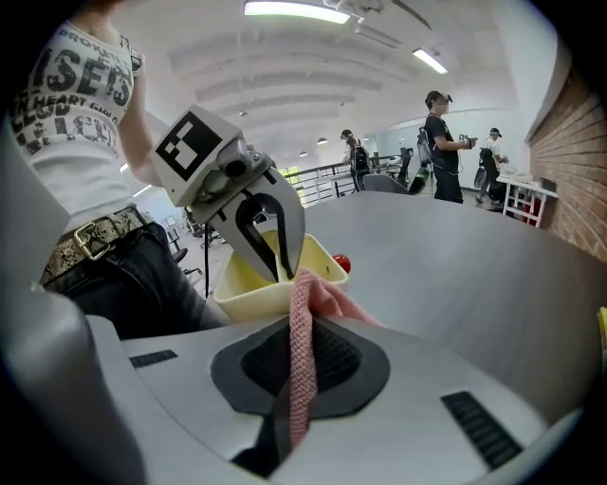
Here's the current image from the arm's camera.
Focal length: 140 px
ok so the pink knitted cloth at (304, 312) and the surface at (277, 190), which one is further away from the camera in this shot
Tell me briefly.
The surface at (277, 190) lies farther out.
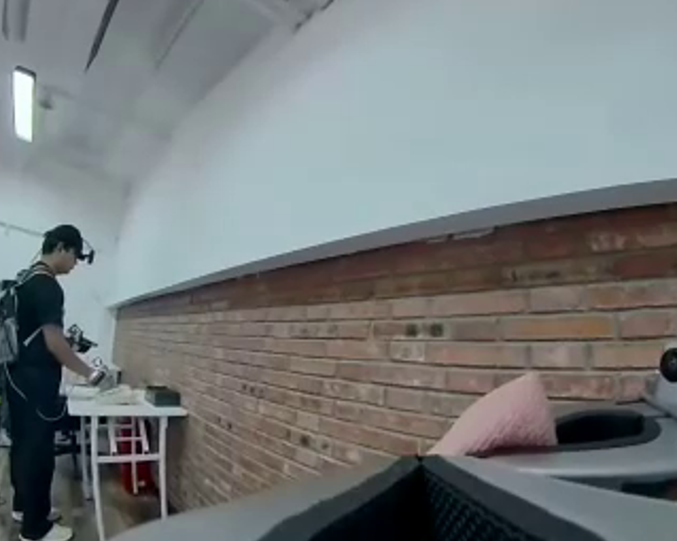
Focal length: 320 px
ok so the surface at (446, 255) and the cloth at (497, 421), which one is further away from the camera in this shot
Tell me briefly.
The surface at (446, 255) lies farther out.
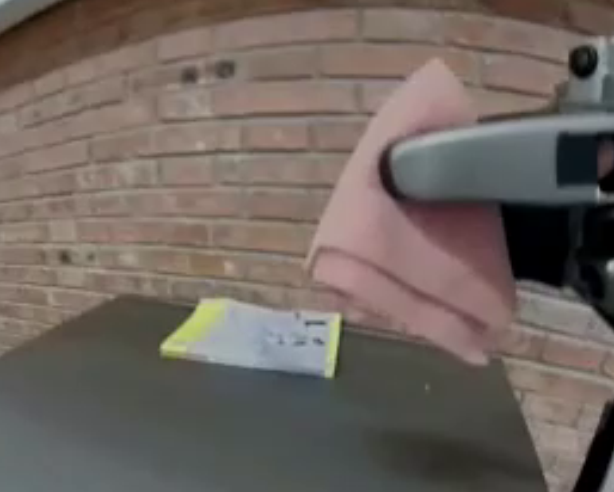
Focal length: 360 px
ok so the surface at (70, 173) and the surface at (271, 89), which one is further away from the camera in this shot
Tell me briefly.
The surface at (70, 173) lies farther out.
